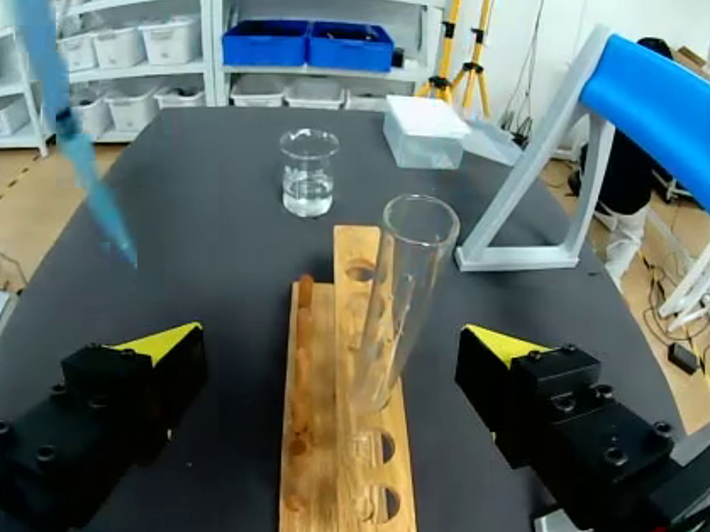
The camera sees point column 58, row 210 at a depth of 1386 millimeters.
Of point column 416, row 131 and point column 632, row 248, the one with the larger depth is point column 632, row 248.
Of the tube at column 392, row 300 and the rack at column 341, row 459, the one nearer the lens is the tube.
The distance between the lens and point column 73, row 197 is 1472 millimeters.
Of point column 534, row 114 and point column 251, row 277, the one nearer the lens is point column 251, row 277.
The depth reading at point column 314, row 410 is 238 millimeters.
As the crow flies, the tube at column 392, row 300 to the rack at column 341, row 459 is 98 millimeters.
